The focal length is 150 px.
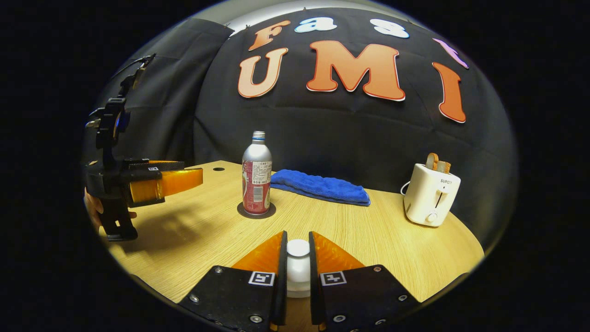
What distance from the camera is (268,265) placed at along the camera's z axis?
8.5 cm

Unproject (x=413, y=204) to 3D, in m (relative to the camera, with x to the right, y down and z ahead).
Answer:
(0.309, 0.104, 0.287)

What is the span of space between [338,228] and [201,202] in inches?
13.75

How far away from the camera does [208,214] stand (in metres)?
0.281

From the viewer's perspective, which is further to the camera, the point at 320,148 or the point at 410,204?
the point at 320,148

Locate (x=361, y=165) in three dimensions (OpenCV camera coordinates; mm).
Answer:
(237, -18, 505)

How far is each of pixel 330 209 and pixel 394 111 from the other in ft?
1.381

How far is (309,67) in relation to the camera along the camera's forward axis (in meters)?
0.454

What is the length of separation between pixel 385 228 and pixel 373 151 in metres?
0.309

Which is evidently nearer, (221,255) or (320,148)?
(221,255)

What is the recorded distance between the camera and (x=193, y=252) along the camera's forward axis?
158 mm

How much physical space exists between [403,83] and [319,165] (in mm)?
496

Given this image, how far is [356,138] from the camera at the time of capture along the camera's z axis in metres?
0.480

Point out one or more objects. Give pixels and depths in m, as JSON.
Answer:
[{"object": "lid knob", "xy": [298, 248], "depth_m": 0.115}]

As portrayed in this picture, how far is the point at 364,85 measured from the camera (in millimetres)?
394

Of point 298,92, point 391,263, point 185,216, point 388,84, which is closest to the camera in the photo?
point 391,263

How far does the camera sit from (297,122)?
0.556 meters

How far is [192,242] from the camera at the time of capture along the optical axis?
0.182m
